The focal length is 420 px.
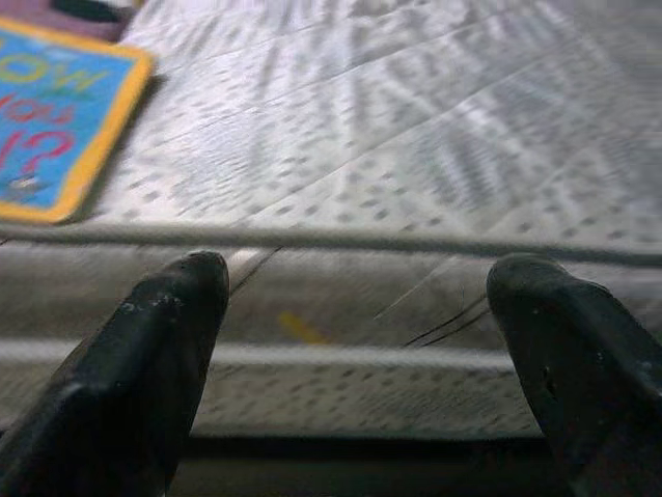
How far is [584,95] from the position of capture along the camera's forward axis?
0.369m

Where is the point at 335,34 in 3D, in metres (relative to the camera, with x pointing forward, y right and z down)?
(0.431, 0.005, -0.220)

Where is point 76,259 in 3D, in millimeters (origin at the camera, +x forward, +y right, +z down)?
(224, -136, 6)

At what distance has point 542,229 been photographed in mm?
246

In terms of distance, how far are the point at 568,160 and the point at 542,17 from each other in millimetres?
322

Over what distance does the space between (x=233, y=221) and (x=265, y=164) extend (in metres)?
0.055

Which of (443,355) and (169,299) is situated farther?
(443,355)

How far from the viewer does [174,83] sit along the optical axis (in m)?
0.344

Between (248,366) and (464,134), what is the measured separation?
8.77 inches

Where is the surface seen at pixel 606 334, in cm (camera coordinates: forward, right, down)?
(6.1, 4.0, 1.3)

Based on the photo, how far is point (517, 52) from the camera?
0.427 metres

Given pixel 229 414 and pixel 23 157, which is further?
pixel 229 414

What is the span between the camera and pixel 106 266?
0.225 metres

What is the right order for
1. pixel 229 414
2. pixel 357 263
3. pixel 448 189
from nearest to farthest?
pixel 357 263 → pixel 448 189 → pixel 229 414

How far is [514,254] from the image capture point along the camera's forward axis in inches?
3.94

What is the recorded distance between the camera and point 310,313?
0.776 ft

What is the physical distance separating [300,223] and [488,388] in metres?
0.164

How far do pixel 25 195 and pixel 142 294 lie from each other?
210 millimetres

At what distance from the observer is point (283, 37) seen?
41.7 centimetres

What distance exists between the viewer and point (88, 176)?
24.6 centimetres

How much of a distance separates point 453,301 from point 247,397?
156 millimetres

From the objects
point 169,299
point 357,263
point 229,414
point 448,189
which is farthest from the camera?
point 229,414
